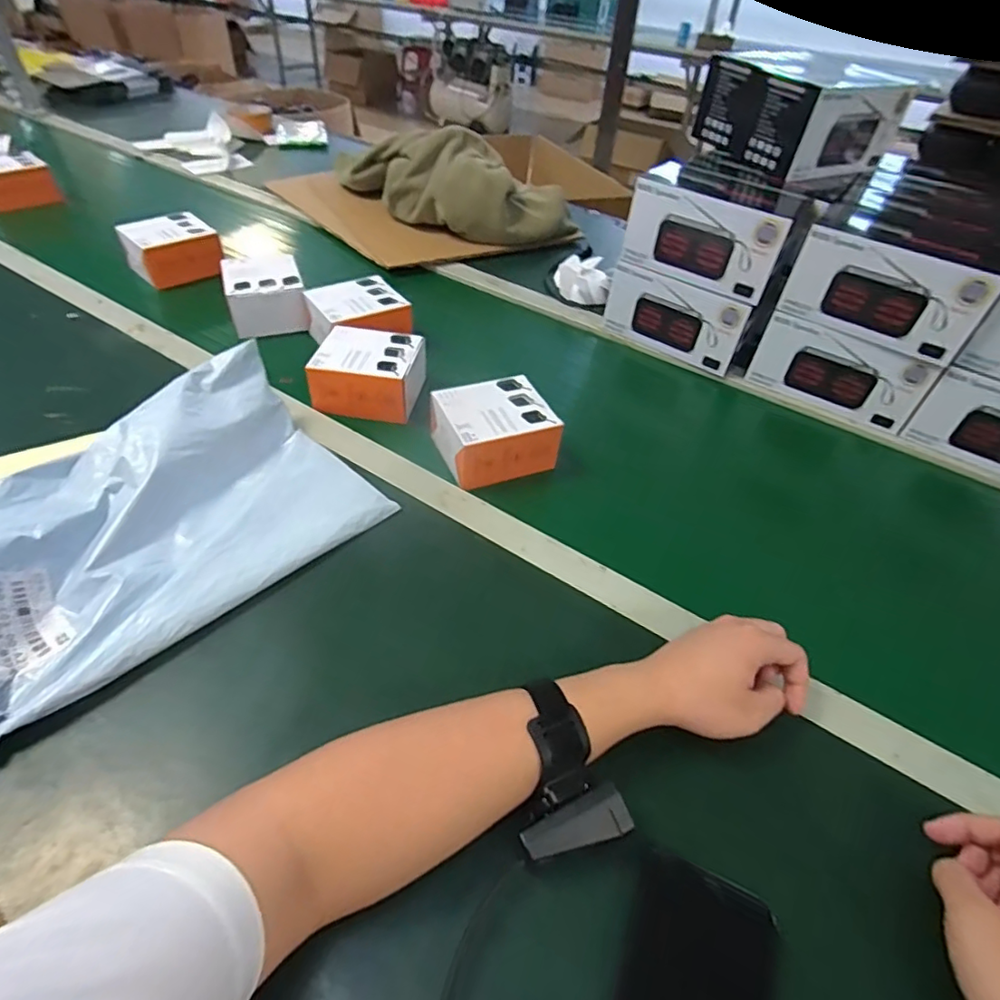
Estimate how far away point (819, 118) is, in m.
0.75
